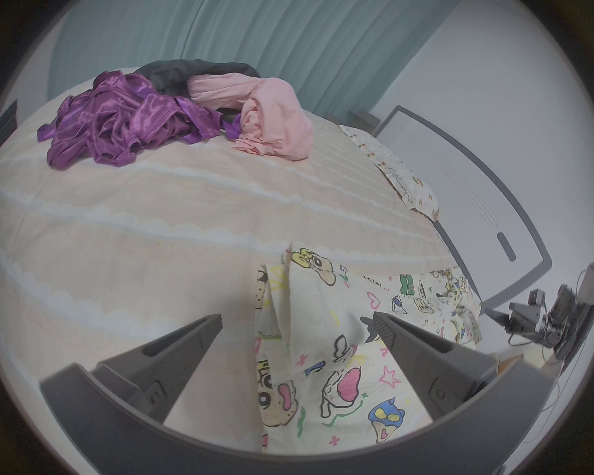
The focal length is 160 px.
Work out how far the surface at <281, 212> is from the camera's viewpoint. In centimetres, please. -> Approximately 18.5 centimetres.
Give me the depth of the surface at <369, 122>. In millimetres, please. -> Close to 1137 millimetres.
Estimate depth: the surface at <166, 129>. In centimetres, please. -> About 14.4 centimetres from the camera.
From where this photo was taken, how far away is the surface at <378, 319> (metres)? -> Close to 0.083 metres.
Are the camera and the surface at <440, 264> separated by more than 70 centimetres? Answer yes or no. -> No
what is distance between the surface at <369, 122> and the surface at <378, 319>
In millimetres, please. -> Estimated: 1604 millimetres.
